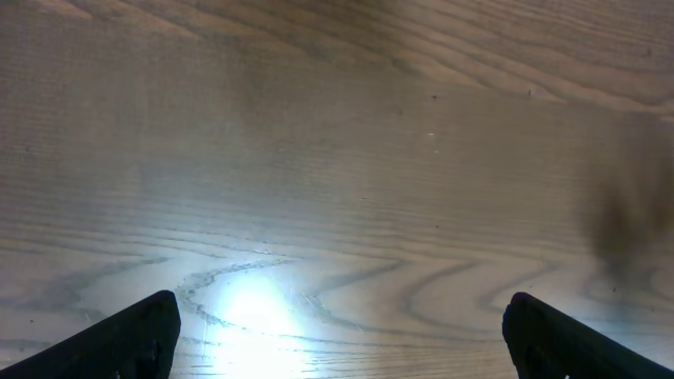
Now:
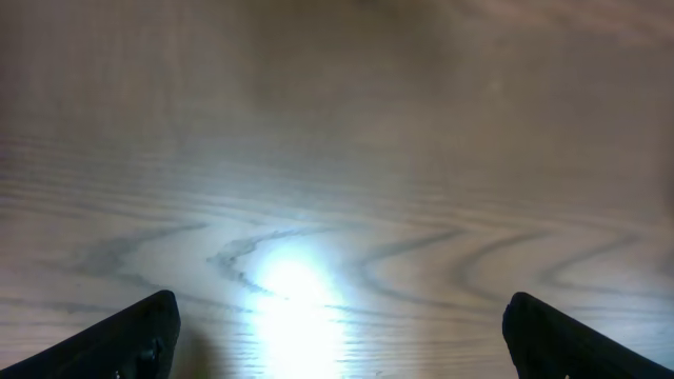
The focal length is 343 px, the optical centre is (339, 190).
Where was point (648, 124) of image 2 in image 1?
[562, 167]
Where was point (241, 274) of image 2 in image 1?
[200, 306]
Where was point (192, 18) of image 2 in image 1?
[160, 71]
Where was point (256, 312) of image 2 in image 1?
[214, 343]
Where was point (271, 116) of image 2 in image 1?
[231, 158]
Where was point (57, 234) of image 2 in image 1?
[13, 270]
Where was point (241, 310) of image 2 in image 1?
[199, 342]
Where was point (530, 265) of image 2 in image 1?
[470, 292]
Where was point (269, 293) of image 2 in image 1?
[227, 324]
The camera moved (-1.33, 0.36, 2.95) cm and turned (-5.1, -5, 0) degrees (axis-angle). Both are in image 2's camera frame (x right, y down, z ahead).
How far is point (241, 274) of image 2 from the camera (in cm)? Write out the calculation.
Match in image 1: (200, 306)
Lens distortion: small
Without the rotation = (200, 306) rotated by (5.1, 5, 0) degrees = (237, 270)
Shift in x = 237 − 241 = -4 px, too small to triangulate
Depth by eye ≈ 28.5 cm
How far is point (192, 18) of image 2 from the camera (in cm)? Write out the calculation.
Match in image 1: (160, 71)
Lens distortion: small
Without the rotation = (160, 71) rotated by (5.1, 5, 0) degrees = (191, 41)
Shift in y = 41 − 18 = 23 px
Pixels from centre = 41 − 190 = -149 px
Depth = (focal length × move down − pixels from centre × move ahead) ÷ shift = (343 × 0.36 − (-149) × 2.95) ÷ 23 = (123.48 − (-439.55)) ÷ 23 = 563.03 ÷ 23 = 24.5 cm
